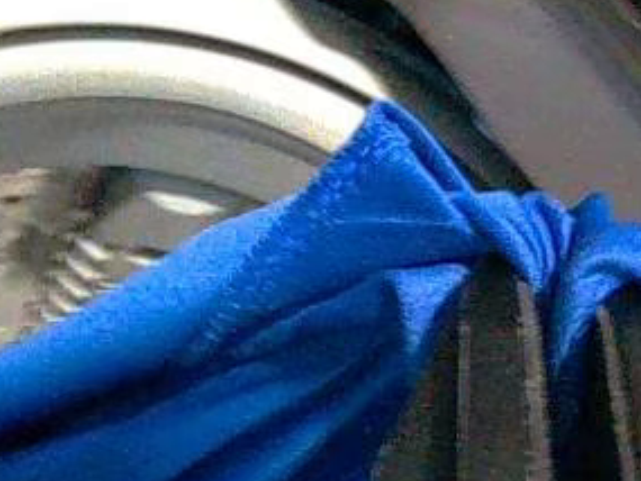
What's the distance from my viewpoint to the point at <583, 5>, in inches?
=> Approx. 13.5 in
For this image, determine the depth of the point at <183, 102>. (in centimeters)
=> Approx. 39.3 cm
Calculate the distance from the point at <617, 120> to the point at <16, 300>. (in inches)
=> Approx. 12.6 in
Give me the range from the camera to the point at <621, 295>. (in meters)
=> Approx. 0.087 m
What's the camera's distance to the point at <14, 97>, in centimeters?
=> Approx. 36.1 cm
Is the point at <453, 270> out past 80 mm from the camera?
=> Yes
